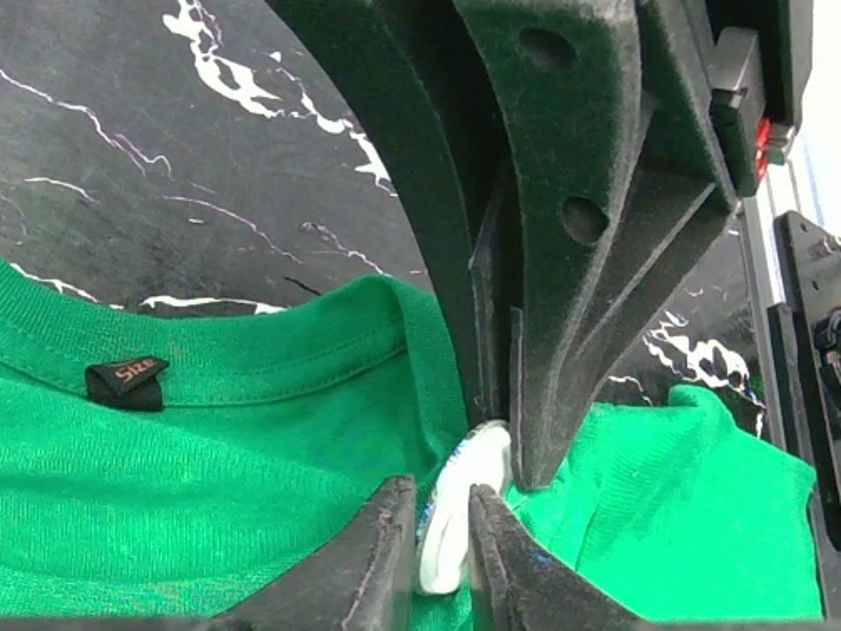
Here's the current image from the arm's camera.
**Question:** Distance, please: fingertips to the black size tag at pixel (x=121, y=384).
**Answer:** I'd put it at 0.081 m.

